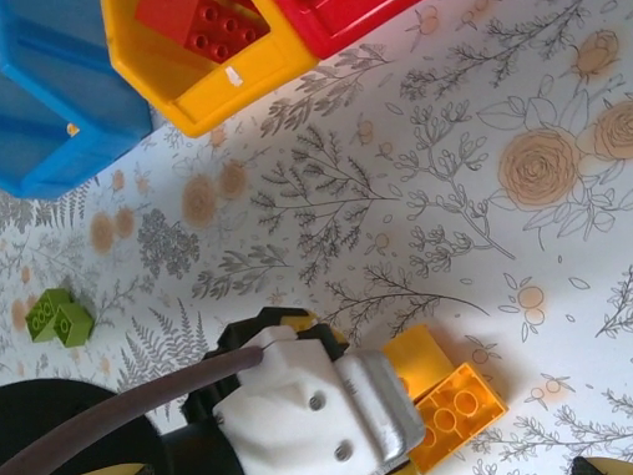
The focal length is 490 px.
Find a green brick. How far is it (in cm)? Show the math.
Position in the image: (72, 319)
Edge pixels: (66, 345), (79, 305)
Apparent size = sqrt((79 - 66)**2 + (345 - 305)**2) = 42 px
Actual size ~ 4.1 cm
Depth = focal length * actual size / apparent size = 490 * 4.1 / 42 = 47.8 cm
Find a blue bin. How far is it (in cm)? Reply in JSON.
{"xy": [34, 72], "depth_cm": 32.3}
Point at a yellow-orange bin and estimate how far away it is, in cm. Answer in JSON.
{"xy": [197, 91], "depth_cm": 31.5}
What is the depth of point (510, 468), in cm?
26.2
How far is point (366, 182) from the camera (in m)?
0.300
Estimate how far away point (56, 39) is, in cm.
34.3
